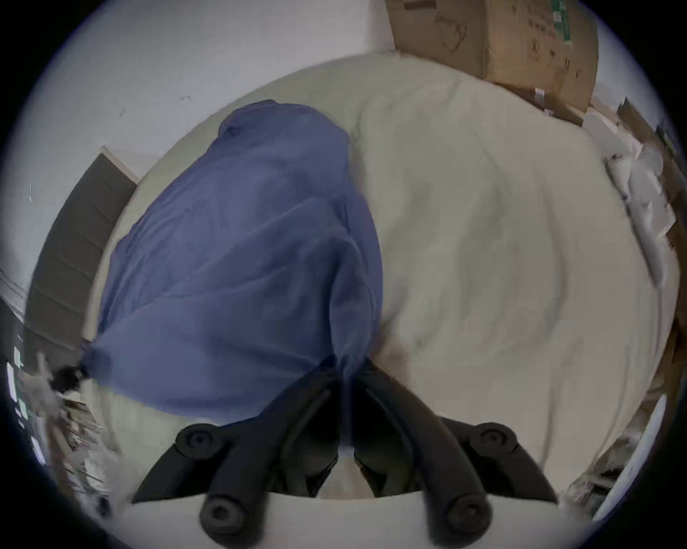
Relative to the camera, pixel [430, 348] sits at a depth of 0.100 meters.
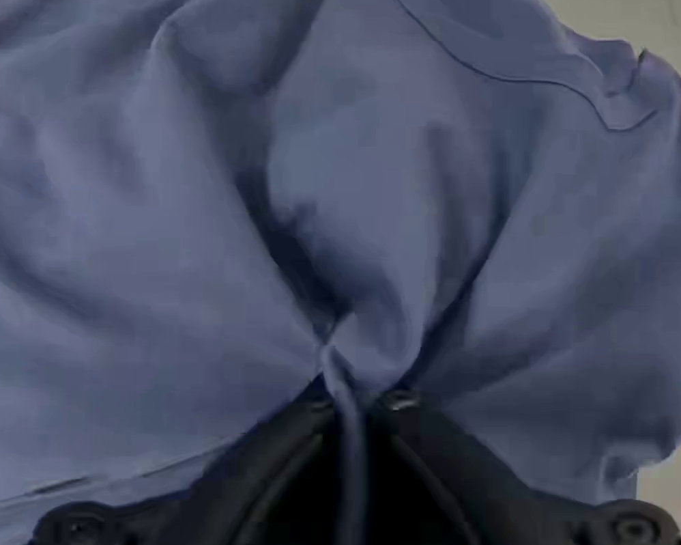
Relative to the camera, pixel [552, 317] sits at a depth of 0.115 meters.
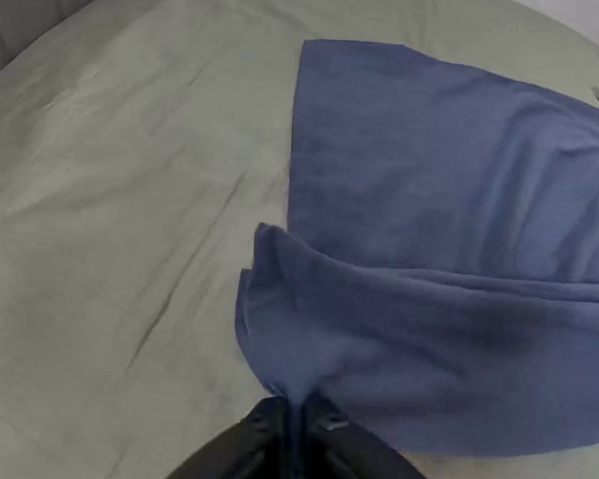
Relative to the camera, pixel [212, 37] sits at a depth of 0.325 meters.
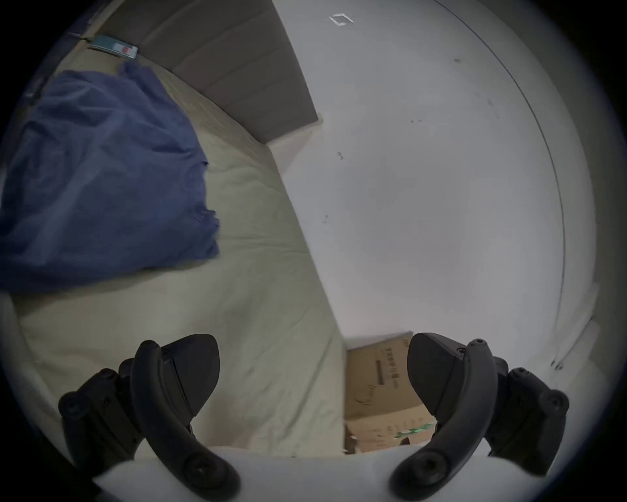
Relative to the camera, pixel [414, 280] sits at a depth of 1.054 meters.
